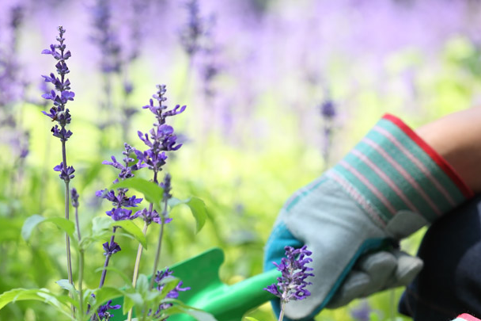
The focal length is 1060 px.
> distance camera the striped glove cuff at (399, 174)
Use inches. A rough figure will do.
about 34 in
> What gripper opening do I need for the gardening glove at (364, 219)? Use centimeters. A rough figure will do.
about 11 cm
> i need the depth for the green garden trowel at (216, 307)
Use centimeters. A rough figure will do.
about 86 cm
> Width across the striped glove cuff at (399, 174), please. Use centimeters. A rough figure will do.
about 11 cm
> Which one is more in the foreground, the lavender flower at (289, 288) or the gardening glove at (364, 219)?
the lavender flower
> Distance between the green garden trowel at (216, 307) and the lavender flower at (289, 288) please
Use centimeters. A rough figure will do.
about 17 cm
